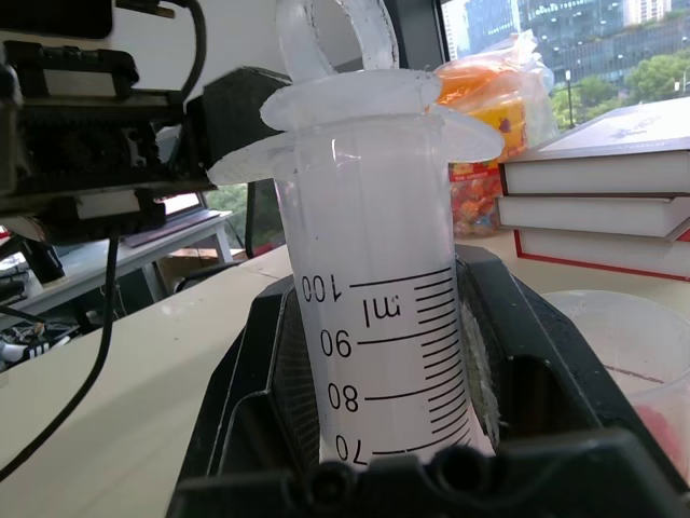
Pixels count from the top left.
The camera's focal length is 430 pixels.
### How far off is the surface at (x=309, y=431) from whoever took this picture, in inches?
~2.9in.

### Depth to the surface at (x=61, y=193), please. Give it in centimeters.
~11.6cm.

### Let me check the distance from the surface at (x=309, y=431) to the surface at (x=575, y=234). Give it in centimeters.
~39.8cm.

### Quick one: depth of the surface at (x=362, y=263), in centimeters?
~7.3cm.

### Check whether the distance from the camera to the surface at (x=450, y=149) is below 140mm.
Yes.

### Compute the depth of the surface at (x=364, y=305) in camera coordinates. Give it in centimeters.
~7.4cm.

